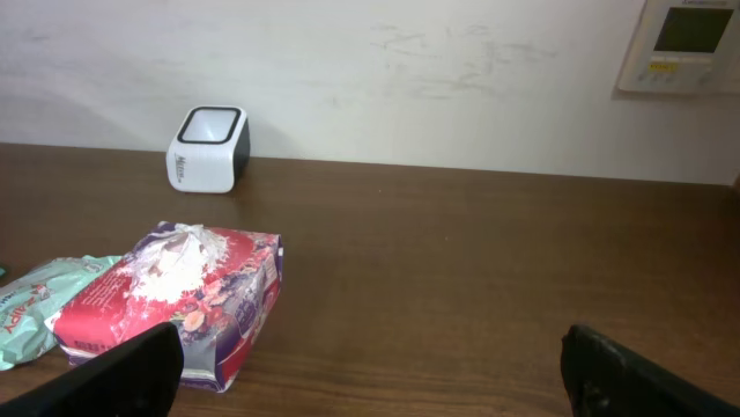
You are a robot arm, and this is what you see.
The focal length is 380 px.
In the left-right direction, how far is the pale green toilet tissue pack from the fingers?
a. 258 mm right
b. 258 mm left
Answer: b.
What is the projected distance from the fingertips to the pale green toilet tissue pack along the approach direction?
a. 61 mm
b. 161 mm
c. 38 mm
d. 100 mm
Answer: b.
